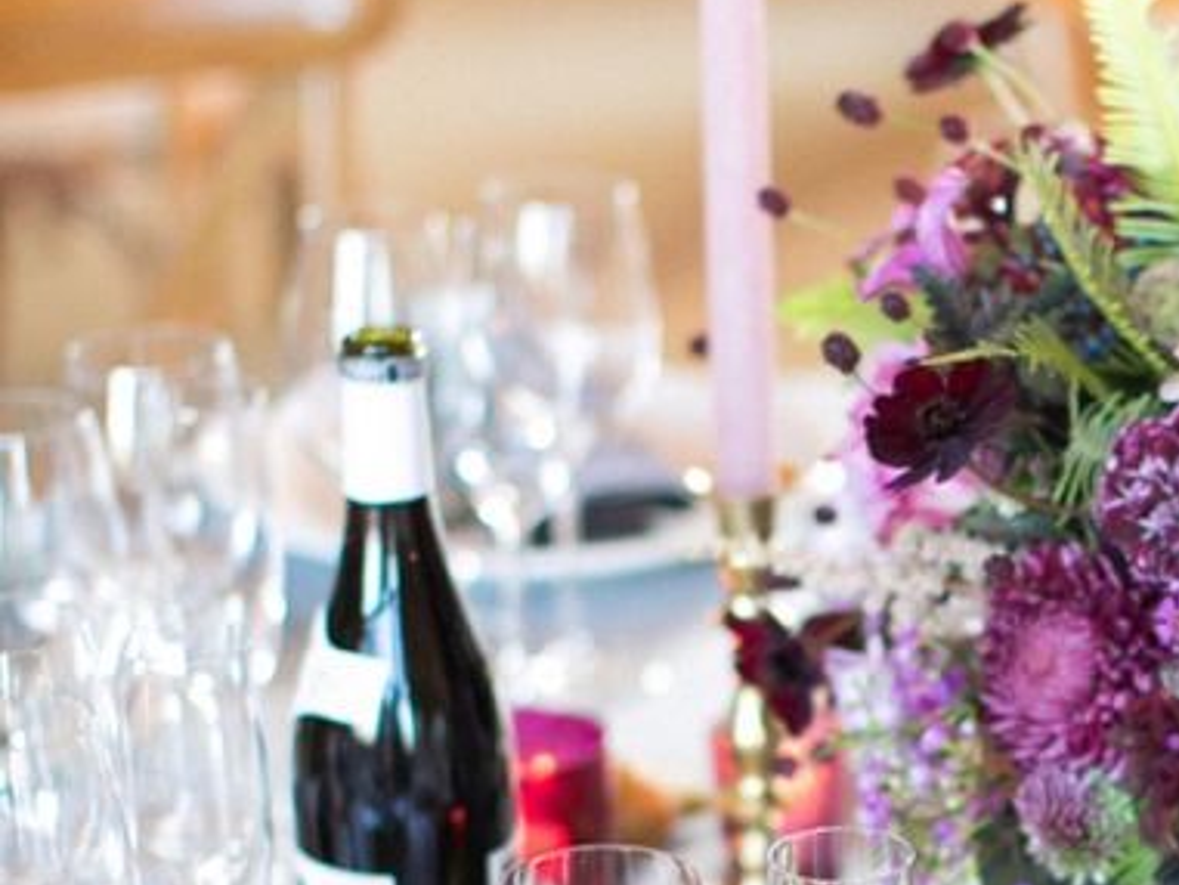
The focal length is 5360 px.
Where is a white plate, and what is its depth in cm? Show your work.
Position in the image: (595, 561)
Edges: (273, 493), (837, 444)
Span in pixels = sqrt((837 - 273)**2 + (493 - 444)**2) = 566 px
Real span ~ 25.8 cm
Depth = focal length * real span / span in pixels = 5360 * 25.8 / 566 = 244.3 cm
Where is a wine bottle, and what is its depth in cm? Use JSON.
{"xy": [391, 781], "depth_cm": 193.5}
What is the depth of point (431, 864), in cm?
191.8
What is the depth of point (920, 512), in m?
1.86
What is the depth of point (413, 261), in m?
2.30
